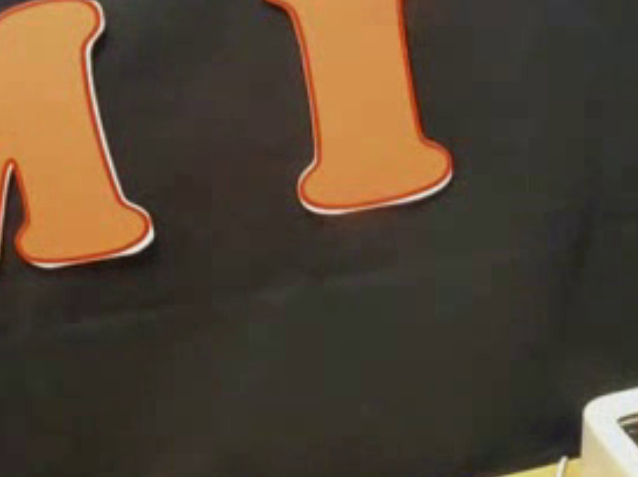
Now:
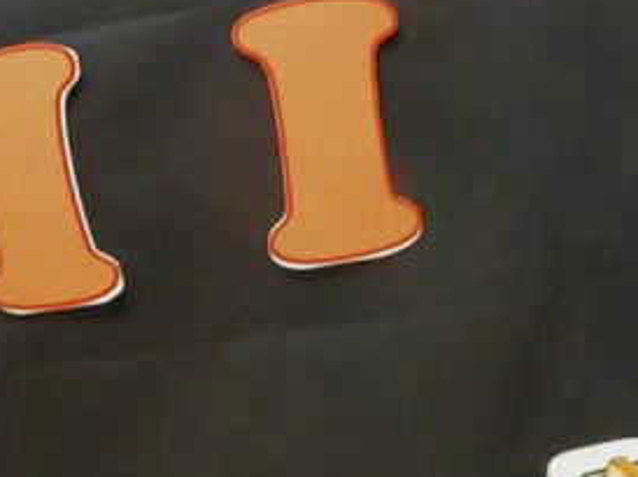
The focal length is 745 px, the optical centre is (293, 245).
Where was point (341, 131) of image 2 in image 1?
[369, 76]
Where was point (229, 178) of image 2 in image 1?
[257, 125]
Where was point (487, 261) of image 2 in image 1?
[519, 205]
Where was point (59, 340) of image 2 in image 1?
[90, 294]
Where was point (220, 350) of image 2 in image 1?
[252, 300]
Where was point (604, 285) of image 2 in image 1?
[635, 230]
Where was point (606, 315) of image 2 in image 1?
out of view
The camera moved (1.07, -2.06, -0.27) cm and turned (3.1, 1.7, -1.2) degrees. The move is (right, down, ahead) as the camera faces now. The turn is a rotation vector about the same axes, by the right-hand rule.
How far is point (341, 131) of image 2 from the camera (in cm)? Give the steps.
Same point in image 1: (369, 76)
Lens distortion: too large to triangulate
Depth by eye ≈ 75.5 cm
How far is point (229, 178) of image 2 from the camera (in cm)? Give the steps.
Same point in image 1: (257, 125)
Lens distortion: too large to triangulate
Depth by eye ≈ 76.0 cm
